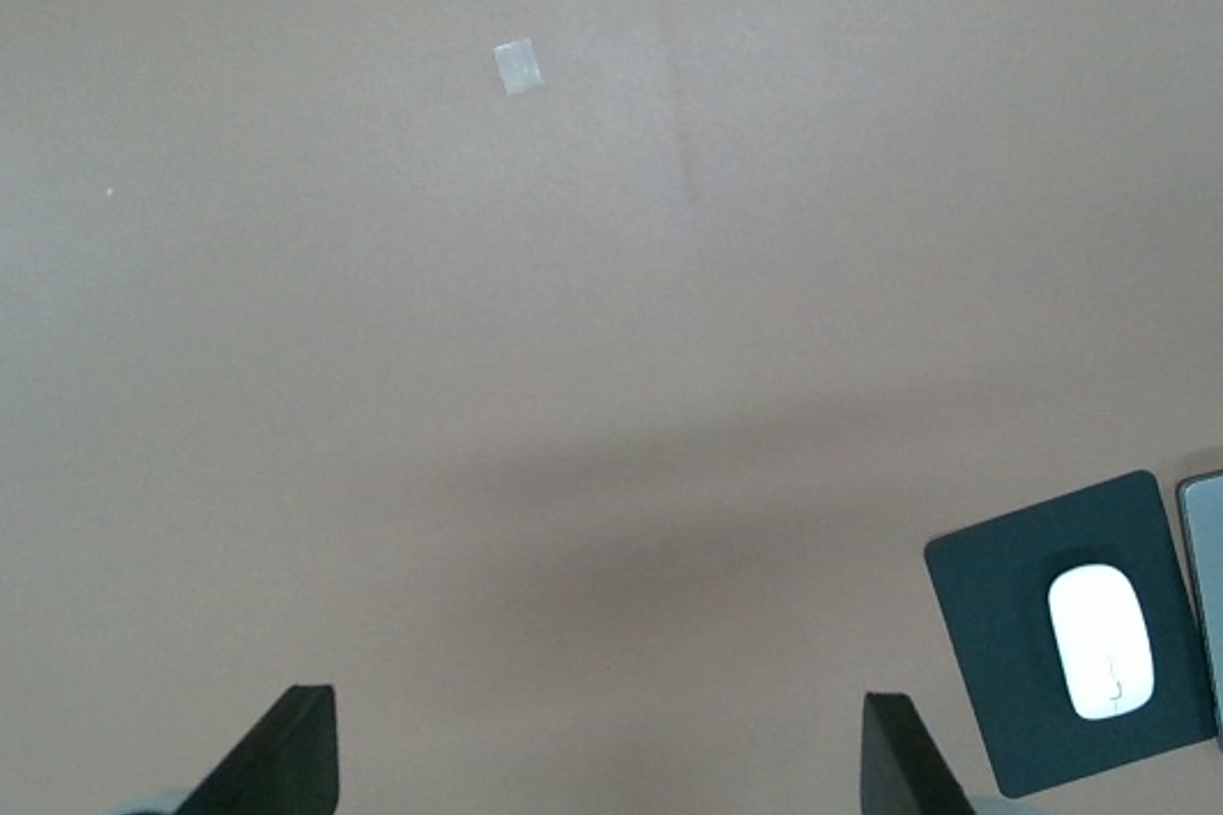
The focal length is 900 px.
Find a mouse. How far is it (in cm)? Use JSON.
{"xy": [1099, 627], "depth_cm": 59.5}
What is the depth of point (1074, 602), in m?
0.59
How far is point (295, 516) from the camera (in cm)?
60.6
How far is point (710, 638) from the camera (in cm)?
61.4
